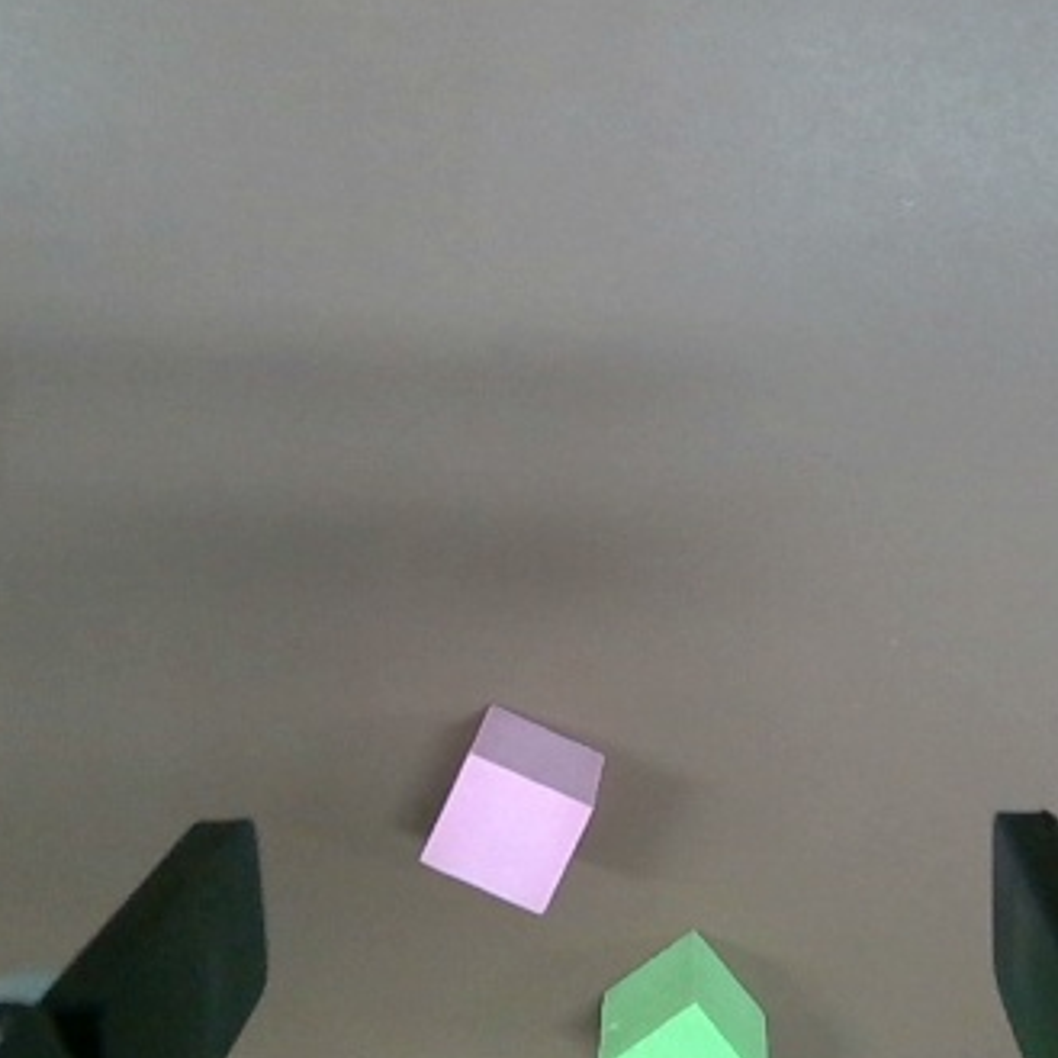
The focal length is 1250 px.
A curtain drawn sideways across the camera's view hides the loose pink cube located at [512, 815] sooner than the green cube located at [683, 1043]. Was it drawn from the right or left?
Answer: Left.
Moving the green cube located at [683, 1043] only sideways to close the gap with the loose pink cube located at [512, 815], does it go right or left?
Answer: Left.
